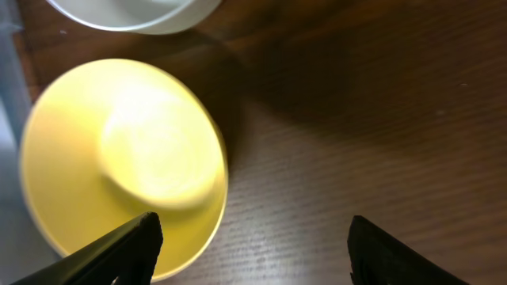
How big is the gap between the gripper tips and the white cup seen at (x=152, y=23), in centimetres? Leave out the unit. 11.3
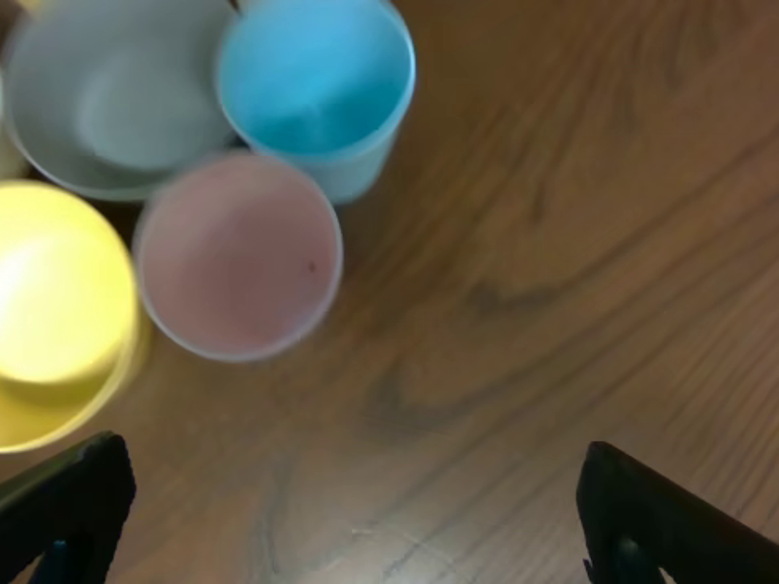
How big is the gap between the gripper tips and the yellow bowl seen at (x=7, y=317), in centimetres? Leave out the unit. 25.1
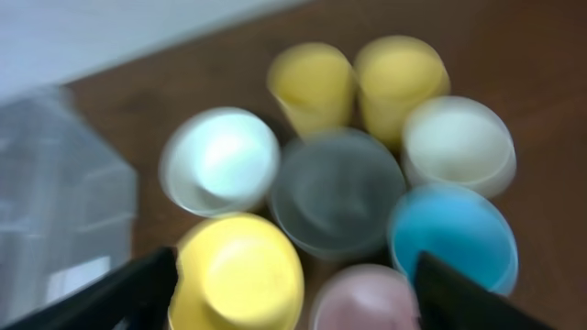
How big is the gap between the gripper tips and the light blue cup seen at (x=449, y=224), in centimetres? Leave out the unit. 20.5
